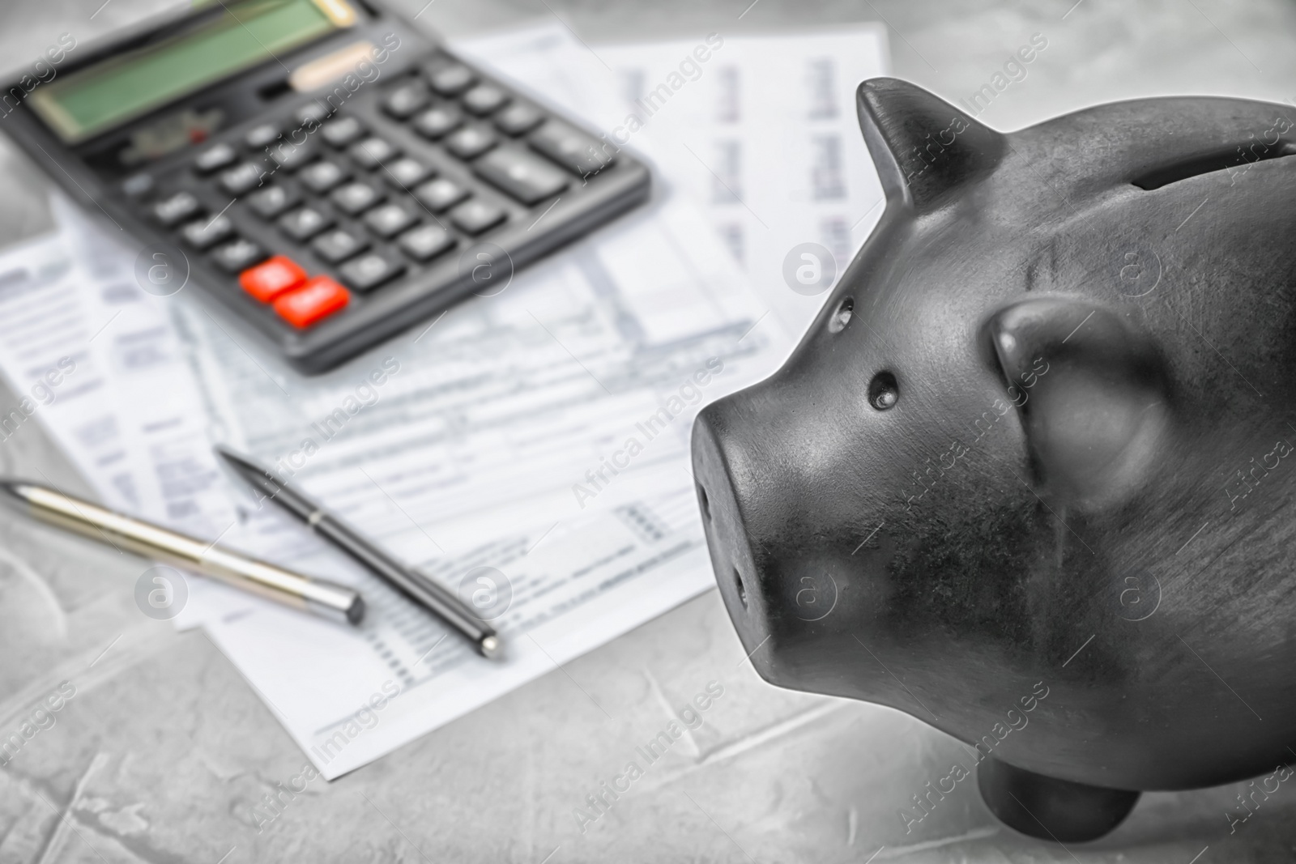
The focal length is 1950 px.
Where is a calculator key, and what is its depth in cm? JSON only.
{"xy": [522, 175], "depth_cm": 67.7}
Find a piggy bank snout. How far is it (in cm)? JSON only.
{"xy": [729, 516], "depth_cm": 46.5}
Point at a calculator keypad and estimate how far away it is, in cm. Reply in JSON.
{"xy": [375, 187], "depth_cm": 67.8}
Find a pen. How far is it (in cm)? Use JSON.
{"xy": [369, 555], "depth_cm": 58.5}
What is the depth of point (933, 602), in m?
0.45
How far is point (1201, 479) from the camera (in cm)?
43.7
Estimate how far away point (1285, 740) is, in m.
0.46
